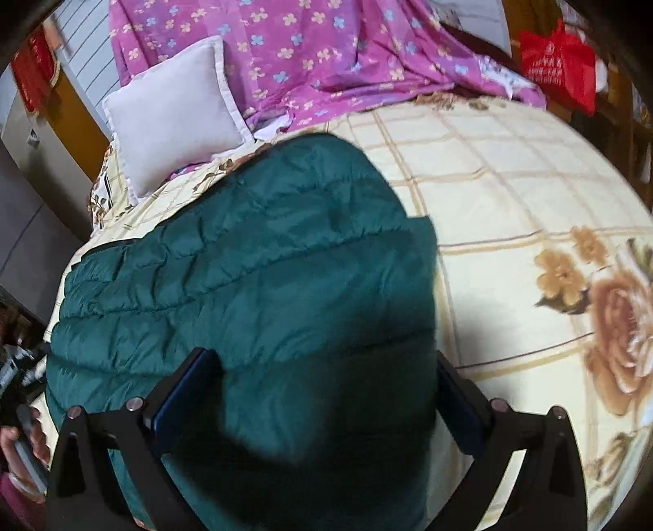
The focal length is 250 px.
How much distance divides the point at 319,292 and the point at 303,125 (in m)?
0.590

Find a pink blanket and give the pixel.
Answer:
(327, 53)

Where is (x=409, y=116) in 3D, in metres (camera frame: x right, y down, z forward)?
(0.162, -0.283, 0.348)

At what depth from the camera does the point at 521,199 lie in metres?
0.183

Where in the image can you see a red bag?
(559, 61)

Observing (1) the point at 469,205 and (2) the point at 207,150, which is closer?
(1) the point at 469,205

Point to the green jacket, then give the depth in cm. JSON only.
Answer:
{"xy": [253, 286], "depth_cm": 11.7}

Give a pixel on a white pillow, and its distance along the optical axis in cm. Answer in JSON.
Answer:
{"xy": [172, 114], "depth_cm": 48.7}

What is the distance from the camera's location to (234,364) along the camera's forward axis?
0.104 m

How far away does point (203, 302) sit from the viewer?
0.126 meters

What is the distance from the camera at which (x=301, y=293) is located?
0.352 ft

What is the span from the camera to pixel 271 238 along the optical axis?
128mm

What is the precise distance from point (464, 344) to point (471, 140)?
28.9 centimetres

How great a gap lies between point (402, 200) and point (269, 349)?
0.659 ft

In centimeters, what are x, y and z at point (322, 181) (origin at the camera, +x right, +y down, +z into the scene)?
(0.4, -5.7, 14.0)

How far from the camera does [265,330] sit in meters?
0.105

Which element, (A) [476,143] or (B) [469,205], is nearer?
(B) [469,205]

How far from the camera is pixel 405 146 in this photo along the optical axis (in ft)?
0.950

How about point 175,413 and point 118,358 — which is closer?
point 175,413

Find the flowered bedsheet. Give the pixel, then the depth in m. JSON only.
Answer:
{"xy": [510, 196], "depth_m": 0.190}

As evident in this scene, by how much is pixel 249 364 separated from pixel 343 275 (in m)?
0.056

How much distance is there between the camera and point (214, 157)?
0.586 meters
